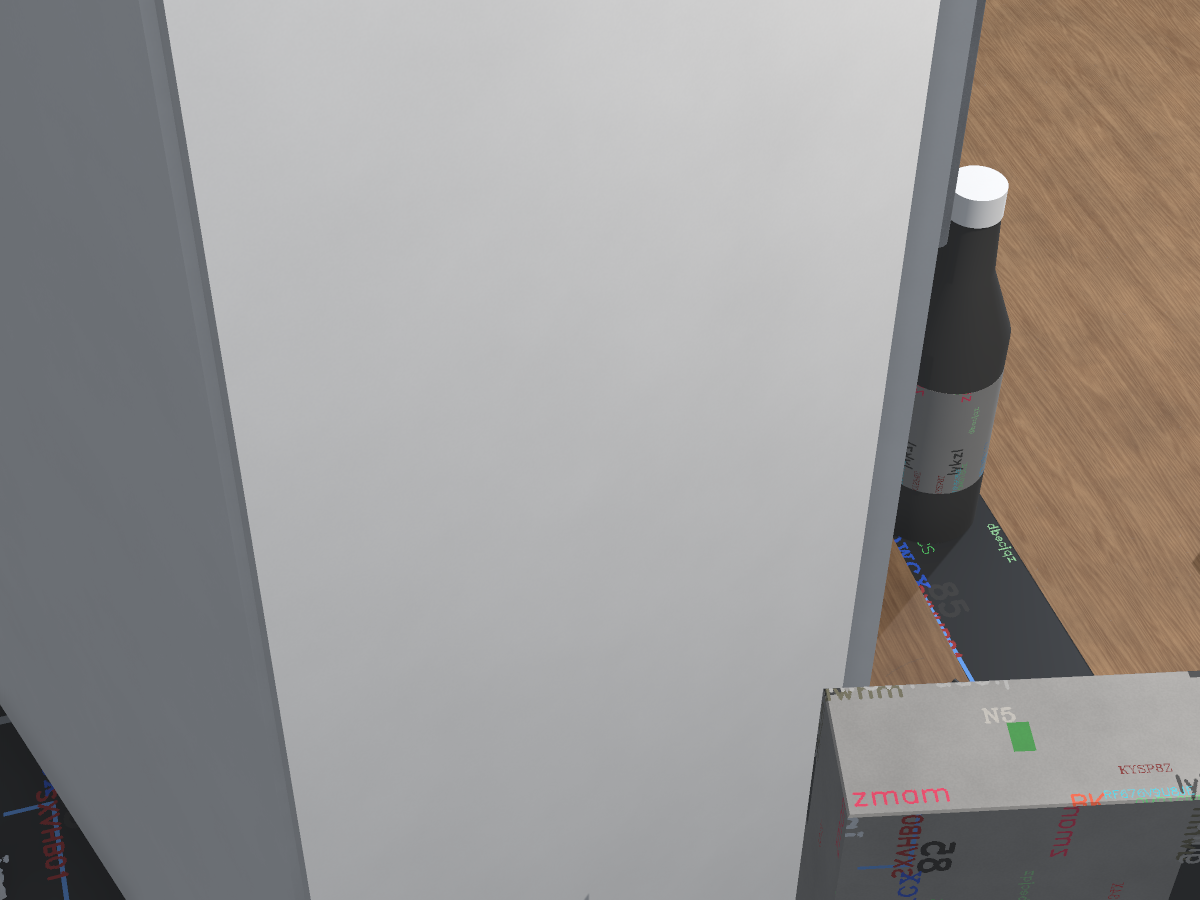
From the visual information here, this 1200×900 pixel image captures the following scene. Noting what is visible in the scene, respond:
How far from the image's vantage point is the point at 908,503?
44.46 inches

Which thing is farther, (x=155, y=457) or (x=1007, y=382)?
(x=1007, y=382)

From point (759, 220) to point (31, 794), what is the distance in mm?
593

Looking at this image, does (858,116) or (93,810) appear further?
(93,810)

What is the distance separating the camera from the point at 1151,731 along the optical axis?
27.24 inches

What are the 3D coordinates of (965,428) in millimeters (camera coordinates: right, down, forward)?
(198, -12, 1085)

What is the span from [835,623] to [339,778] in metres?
0.221

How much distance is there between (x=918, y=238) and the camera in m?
0.647

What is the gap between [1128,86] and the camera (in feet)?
8.428

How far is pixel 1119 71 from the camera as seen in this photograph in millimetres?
2594

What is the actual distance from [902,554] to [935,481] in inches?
2.07

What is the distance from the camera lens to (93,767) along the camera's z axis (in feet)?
2.916

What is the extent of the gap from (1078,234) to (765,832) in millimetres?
1644

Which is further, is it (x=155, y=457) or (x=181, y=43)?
(x=155, y=457)

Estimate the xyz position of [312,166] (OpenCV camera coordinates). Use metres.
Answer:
(-0.068, -0.067, 0.474)

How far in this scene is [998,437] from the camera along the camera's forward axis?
6.877ft

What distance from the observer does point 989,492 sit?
2.038 metres
